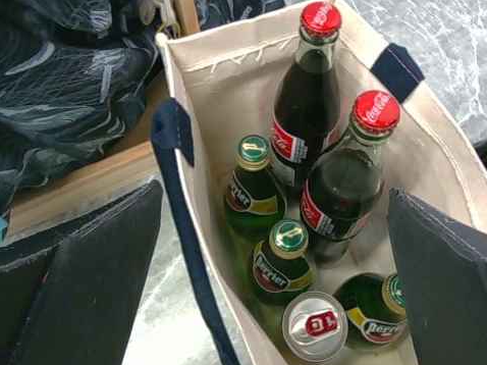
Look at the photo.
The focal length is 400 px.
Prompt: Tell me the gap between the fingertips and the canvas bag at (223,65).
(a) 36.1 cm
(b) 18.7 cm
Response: (b)

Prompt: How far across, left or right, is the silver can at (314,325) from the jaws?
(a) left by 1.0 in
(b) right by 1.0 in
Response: (b)

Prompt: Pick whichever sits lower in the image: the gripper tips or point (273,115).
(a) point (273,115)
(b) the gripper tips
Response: (b)

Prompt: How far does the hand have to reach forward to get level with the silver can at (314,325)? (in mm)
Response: 10 mm

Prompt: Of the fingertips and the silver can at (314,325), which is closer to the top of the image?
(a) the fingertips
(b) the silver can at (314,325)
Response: (a)

